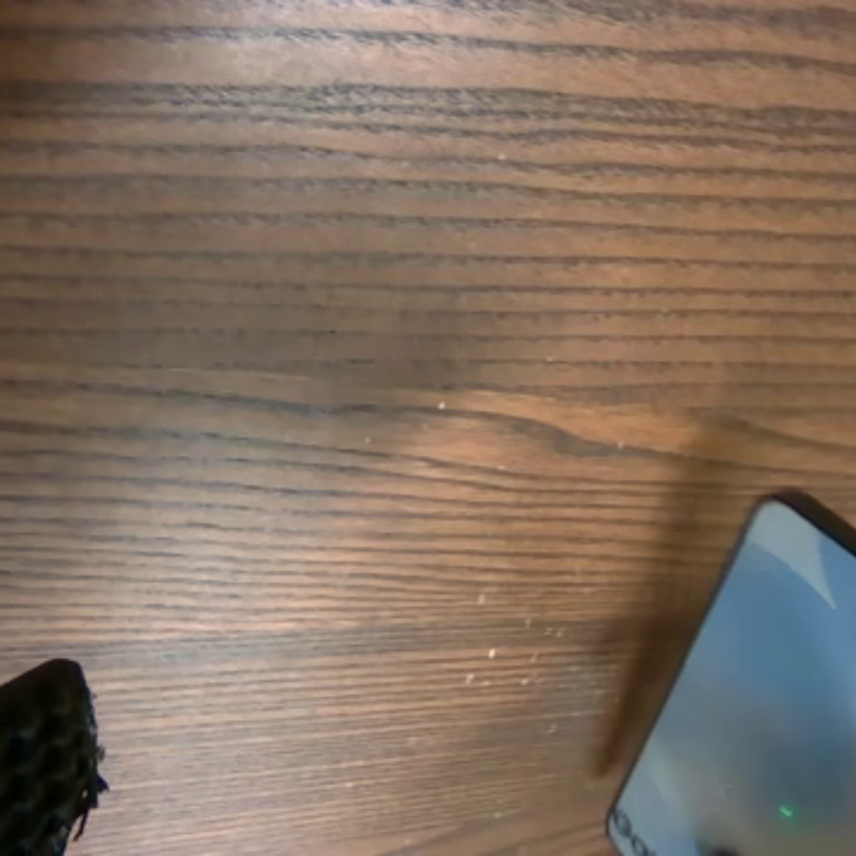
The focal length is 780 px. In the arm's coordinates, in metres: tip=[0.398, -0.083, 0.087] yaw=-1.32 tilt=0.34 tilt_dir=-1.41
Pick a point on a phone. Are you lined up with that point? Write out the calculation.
Phone: at (759, 773)
Going straight down, the gripper lands at: (323, 392)
Error right in the picture: about 0.103 m
Error up in the picture: about -0.108 m
Picture right, in the arm's axes = (cos(yaw), sin(yaw)) = (cos(-1.32), sin(-1.32)) = (0.248, -0.969)
Picture up, in the arm's axes = (-sin(yaw), cos(yaw)) = (0.969, 0.248)
Move = error right * picture right + error up * picture up = 0.103 * (0.248, -0.969) + (-0.108) * (0.969, 0.248) = (-0.079, -0.127) m
New position = tip + move = (0.398, -0.083) + (-0.079, -0.127) = (0.319, -0.210) m
Distance to move = sqrt((-0.079)^2 + (-0.127)^2) = 0.150 m
Lined up (within 0.02 m)? 0.150 >= 0.02, so no
